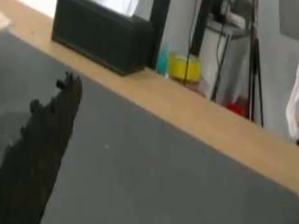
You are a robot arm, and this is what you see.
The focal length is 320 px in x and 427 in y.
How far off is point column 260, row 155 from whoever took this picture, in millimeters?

I'd say 583 millimeters.

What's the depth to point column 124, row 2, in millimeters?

Around 756 millimeters.

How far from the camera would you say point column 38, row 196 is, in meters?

Maybe 0.108 meters.

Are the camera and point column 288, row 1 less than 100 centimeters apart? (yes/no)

No.

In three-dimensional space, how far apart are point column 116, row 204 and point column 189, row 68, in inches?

Straight line: 33.9 inches.

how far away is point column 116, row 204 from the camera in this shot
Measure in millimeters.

Point column 116, row 204 sits about 359 millimeters away.

